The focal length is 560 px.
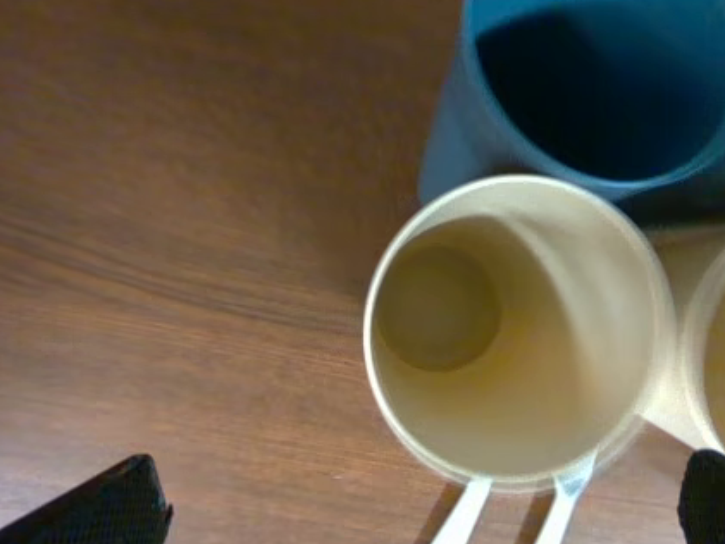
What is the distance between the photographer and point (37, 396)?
12.63 inches

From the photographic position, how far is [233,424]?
322 mm

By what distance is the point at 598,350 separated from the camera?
187 mm

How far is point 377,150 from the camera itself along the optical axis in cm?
32.8

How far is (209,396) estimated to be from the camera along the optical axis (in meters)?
0.322

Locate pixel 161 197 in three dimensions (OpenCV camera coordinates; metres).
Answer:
(-0.110, -0.041, 0.326)

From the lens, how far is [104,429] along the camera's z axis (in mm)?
321

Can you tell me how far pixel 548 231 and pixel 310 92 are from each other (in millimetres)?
187

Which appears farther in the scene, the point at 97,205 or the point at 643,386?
the point at 97,205

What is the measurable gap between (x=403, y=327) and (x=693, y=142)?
0.188 metres

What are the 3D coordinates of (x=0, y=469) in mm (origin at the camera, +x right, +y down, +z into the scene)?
(-192, 106, 319)

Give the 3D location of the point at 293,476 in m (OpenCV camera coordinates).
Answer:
(-0.038, 0.116, 0.321)

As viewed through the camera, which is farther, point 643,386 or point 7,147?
point 7,147

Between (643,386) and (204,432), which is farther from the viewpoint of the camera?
(204,432)

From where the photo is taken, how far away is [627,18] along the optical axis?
196mm

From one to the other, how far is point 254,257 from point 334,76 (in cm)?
11.4

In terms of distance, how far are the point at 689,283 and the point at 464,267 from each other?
163 mm

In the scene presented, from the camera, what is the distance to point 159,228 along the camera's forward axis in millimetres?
325

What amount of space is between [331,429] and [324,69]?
20.7 cm

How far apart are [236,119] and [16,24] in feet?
0.410

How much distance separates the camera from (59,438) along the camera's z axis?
0.320 m
